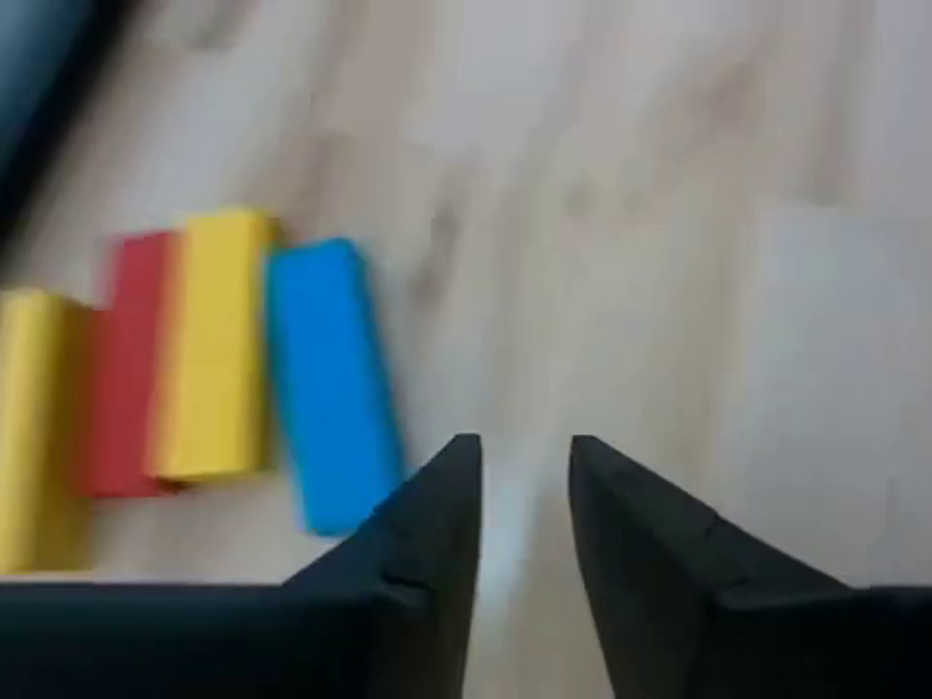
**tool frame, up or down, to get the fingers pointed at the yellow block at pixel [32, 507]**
Down.

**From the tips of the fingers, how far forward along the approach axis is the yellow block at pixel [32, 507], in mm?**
Approximately 34 mm.

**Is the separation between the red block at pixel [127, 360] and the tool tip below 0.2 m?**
Yes.

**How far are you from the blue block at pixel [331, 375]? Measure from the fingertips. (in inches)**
Approximately 2.4 in.

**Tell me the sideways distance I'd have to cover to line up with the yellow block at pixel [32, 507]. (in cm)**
Left by 11.8 cm.

